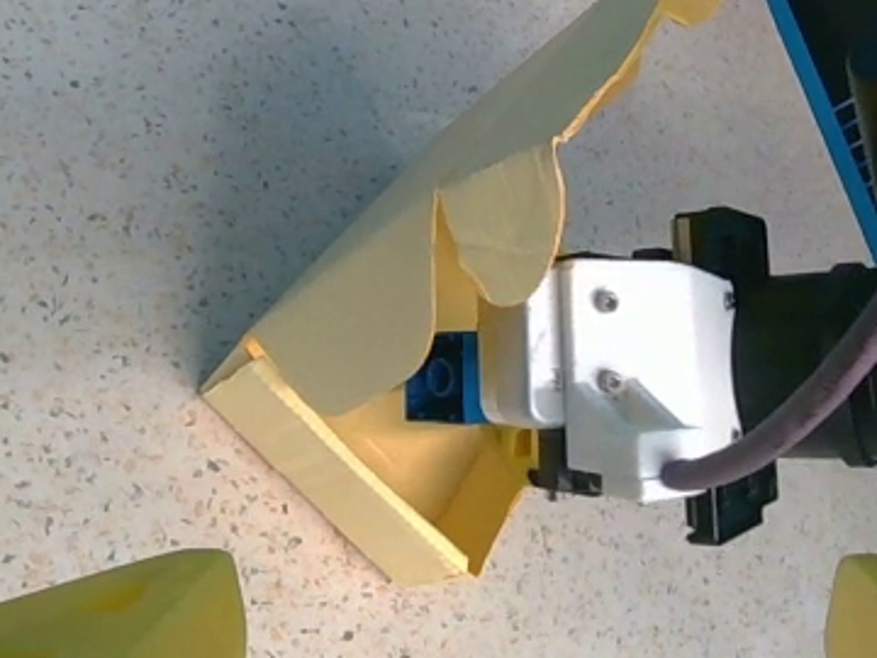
Q: For the paper box at <381, 308>, what's the left/right correction for the gripper?
A: left 0.04 meters
Q: how far ahead along the gripper direction is the paper box at <381, 308>
A: 0.15 meters
